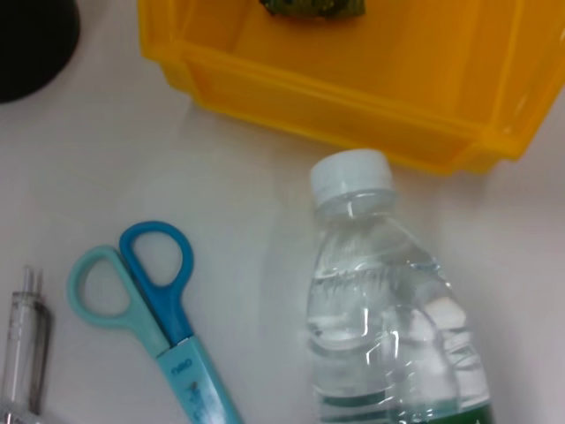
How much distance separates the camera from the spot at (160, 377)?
20.8 centimeters
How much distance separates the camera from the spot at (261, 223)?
22.7 centimeters
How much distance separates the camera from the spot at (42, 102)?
24.4 centimeters
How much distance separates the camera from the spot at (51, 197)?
23.0 centimeters
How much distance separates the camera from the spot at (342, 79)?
24.2 centimeters
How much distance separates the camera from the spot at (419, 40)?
24.7 centimeters
